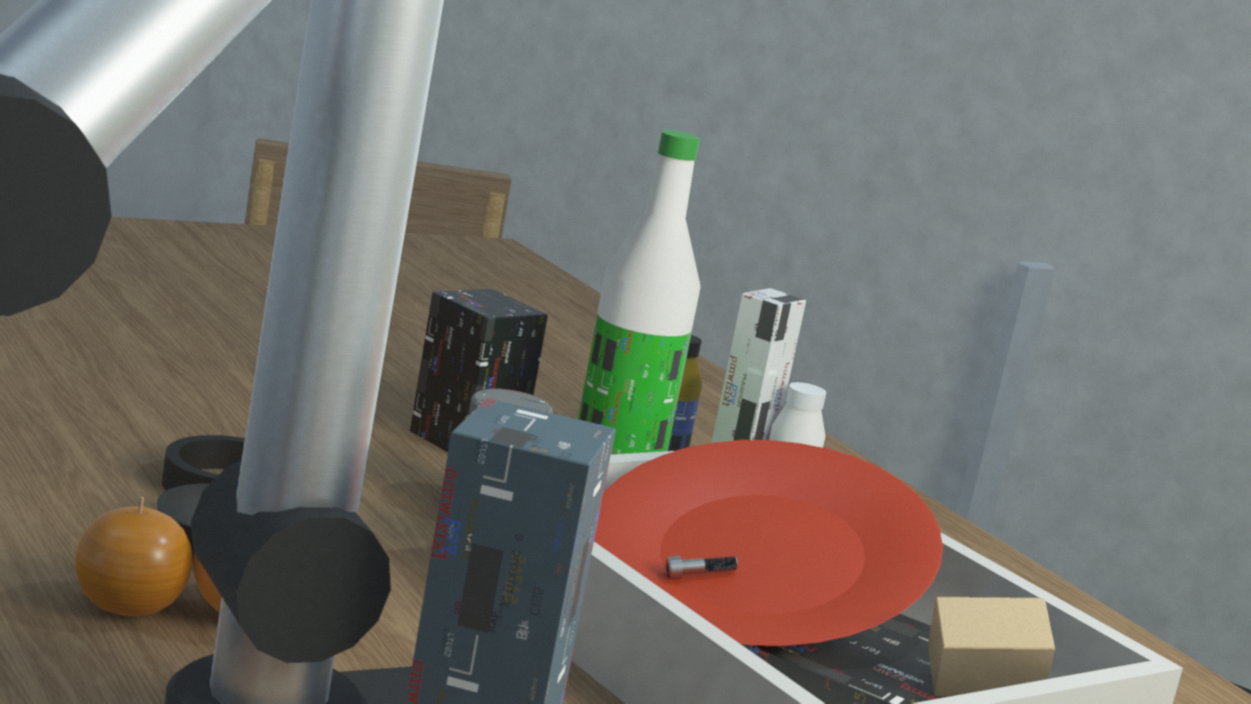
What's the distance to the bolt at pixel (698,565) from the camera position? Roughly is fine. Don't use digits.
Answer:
One hundred twenty-nine centimetres
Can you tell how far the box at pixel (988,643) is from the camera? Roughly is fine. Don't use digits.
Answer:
One hundred eighteen centimetres
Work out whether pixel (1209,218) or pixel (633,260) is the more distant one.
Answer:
Pixel (1209,218)
